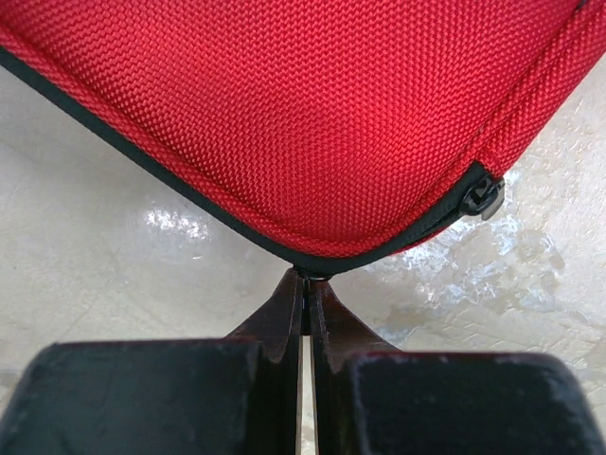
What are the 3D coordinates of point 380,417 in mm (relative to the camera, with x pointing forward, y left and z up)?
(30, -6, -15)

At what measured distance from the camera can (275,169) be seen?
0.356 ft

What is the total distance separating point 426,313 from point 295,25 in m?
0.162

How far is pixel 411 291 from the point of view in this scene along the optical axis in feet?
0.666

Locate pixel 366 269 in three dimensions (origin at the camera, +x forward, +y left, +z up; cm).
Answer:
(20.0, -3.0, -1.9)

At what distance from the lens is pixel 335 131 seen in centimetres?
10.5

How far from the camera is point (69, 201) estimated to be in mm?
188

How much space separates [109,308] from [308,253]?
13.9 centimetres

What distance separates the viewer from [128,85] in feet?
0.329

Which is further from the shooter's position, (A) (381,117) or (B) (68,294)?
(B) (68,294)

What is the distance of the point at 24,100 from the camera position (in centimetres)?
17.6

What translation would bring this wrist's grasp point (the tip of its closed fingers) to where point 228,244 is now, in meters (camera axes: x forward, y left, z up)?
(0.045, 0.041, 0.012)

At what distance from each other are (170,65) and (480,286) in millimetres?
183

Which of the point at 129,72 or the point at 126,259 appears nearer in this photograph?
the point at 129,72

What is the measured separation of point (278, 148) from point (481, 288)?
15.2 centimetres

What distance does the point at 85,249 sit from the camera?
193 mm

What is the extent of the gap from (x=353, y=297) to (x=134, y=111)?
141 millimetres

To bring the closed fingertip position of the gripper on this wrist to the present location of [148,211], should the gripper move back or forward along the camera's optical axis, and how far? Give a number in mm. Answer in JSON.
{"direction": "forward", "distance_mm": 40}

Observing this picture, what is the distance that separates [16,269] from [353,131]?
19.5cm

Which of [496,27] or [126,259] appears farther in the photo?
[126,259]

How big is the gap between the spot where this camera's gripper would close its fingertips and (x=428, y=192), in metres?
0.061

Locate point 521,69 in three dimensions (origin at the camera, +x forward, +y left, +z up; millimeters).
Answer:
(101, -58, 45)

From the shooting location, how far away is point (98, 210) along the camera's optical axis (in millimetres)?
189

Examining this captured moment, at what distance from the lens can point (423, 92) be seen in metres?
0.101

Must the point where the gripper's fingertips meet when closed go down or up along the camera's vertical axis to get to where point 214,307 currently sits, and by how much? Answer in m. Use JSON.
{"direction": "down", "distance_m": 0.022}
